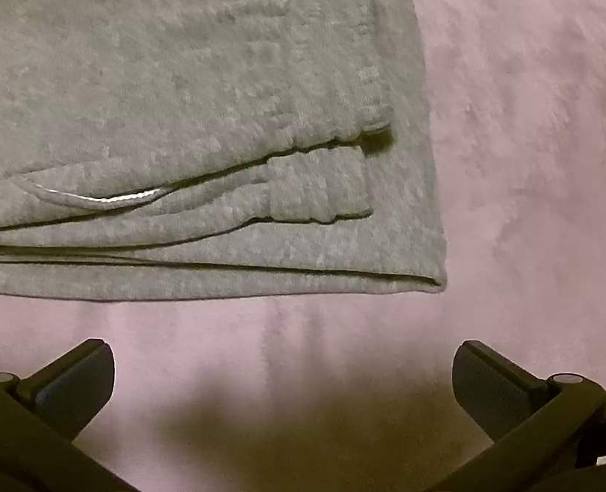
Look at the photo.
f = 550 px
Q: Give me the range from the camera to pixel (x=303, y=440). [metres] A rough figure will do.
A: Roughly 0.25 metres.
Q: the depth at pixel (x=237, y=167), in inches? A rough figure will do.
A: Roughly 11 inches.
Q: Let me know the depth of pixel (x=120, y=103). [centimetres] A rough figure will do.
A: Roughly 29 centimetres.
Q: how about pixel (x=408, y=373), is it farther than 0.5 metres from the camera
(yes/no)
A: No.
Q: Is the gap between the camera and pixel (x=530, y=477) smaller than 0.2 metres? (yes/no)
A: Yes.
